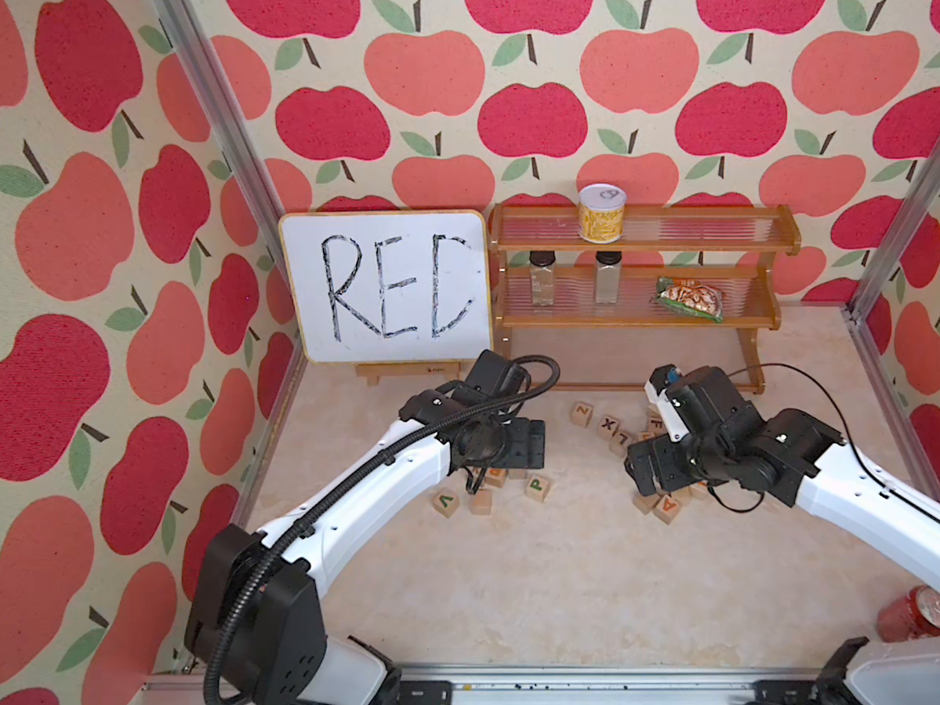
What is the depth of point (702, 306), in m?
0.95
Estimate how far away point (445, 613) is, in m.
0.84
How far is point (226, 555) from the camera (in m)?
0.43
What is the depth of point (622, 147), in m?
1.01
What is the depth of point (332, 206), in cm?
107.8
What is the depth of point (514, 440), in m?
0.76
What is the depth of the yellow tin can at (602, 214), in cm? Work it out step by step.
Real size ~ 9.9 cm
Edge pixels: (602, 182), (602, 245)
Apparent size = 245 - 182 = 63 px
Focal length ~ 570 px
Depth = focal length * real size / apparent size = 570 * 9.9 / 63 = 89.6 cm
